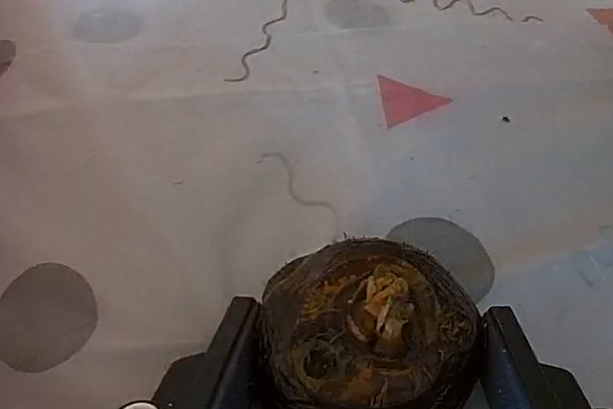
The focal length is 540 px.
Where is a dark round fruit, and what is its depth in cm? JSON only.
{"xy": [370, 337], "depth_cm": 9.8}
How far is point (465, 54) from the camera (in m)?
0.211
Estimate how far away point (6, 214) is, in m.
0.132
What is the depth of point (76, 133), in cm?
15.7
